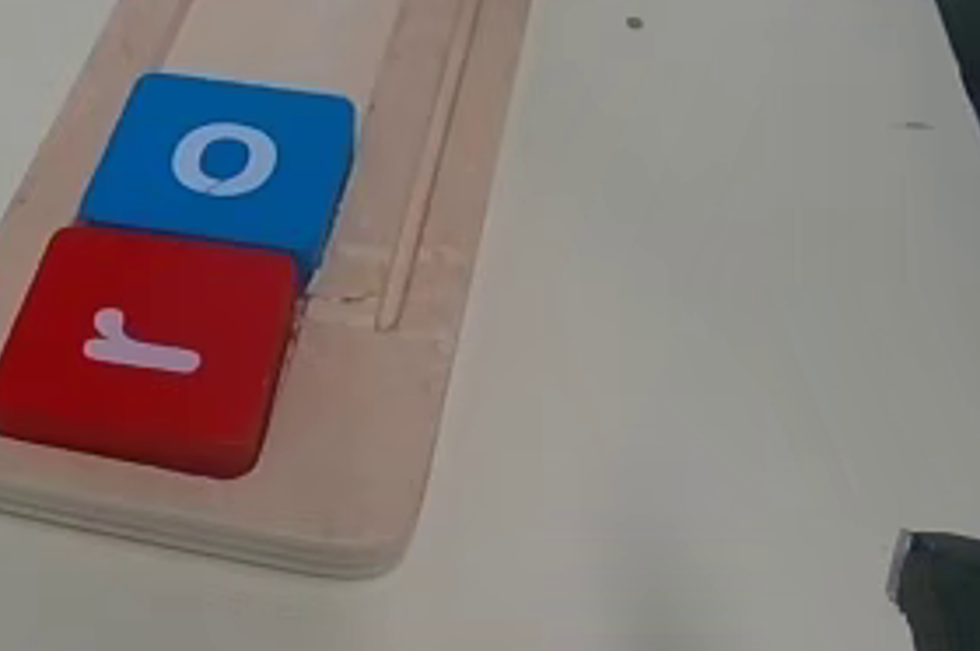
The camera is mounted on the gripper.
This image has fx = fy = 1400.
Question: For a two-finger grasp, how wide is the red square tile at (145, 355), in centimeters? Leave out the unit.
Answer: 3.2

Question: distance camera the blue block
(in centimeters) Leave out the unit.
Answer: 18.2

